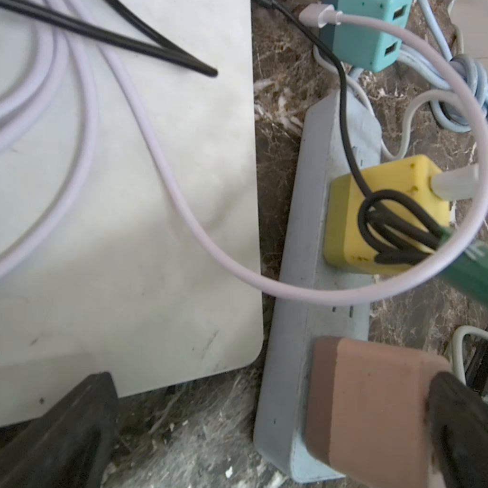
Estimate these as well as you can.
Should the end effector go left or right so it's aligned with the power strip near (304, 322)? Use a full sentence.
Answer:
In this image, the power strip near (304, 322) sits on the gripper's right.
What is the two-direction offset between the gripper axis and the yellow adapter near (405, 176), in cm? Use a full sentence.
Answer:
Aligning the claw with the yellow adapter near (405, 176) in the gripper frame takes 5.4 centimeters right and 4.3 centimeters up.
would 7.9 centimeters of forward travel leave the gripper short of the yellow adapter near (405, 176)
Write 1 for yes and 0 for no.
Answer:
0
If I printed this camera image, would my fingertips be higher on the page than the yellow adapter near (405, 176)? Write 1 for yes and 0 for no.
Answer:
0.
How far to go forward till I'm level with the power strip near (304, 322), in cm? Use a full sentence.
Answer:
The gripper's remaining advance to be level with the power strip near (304, 322) is 3.9 centimeters.
